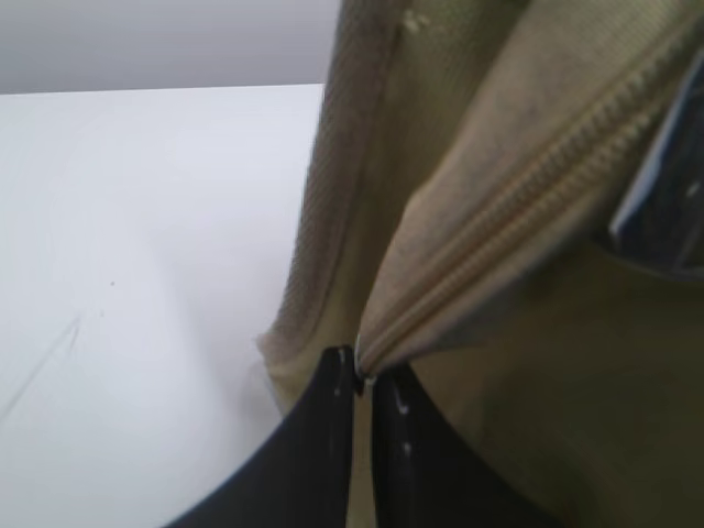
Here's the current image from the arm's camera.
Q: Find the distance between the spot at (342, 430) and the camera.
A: about 8.5 cm
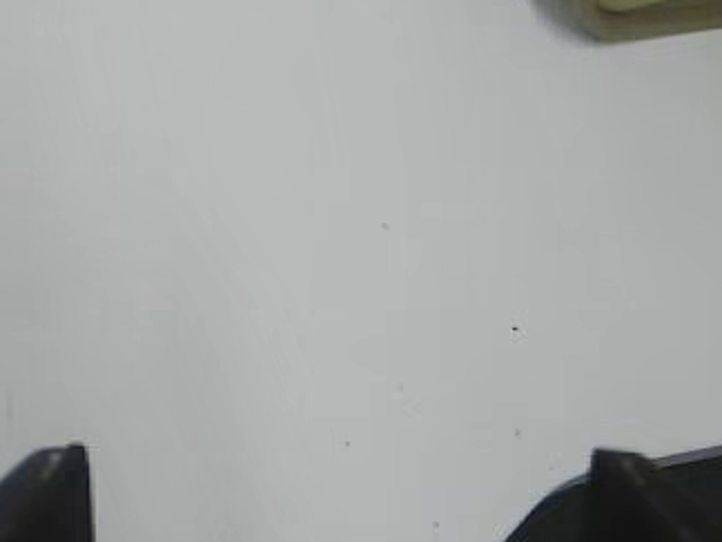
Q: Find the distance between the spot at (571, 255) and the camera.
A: about 37.6 cm
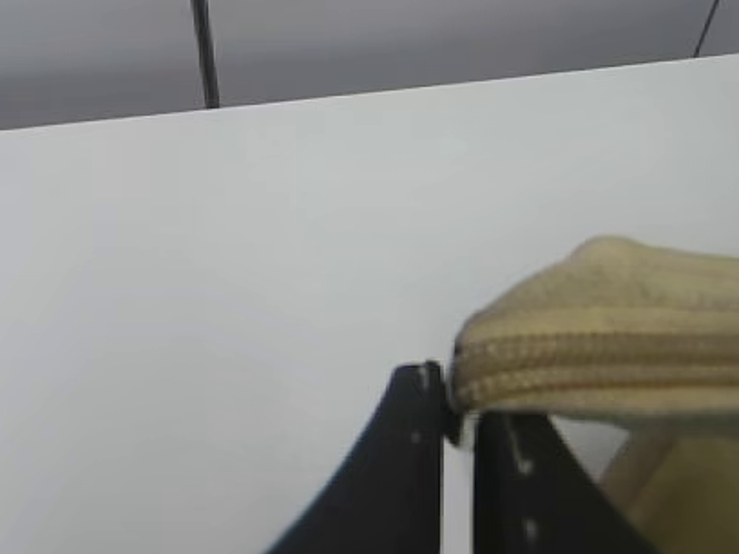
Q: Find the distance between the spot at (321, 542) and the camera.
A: about 8.0 cm
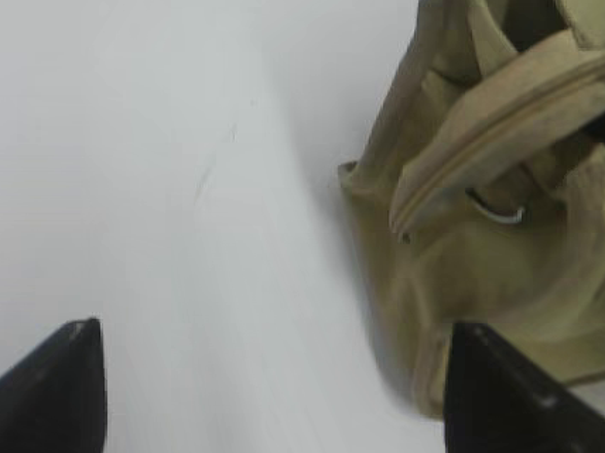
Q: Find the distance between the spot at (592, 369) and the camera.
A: about 33.0 cm
